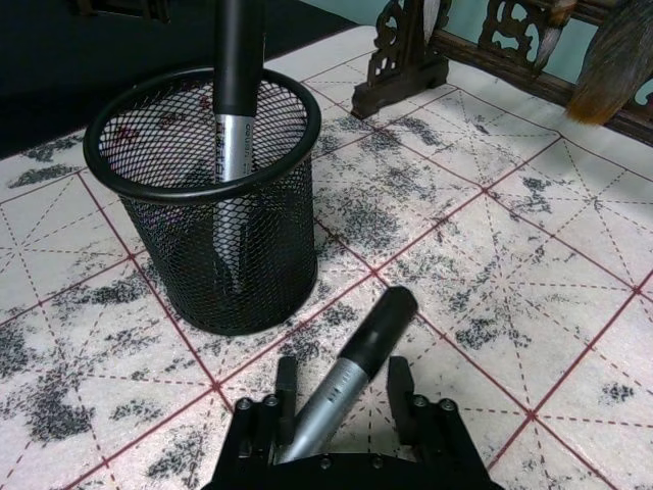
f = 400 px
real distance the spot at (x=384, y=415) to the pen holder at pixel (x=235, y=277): 0.087 meters
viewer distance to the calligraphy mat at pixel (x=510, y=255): 0.227 meters
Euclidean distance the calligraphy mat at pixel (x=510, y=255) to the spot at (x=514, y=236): 0.016 meters
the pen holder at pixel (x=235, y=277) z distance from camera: 0.164 meters
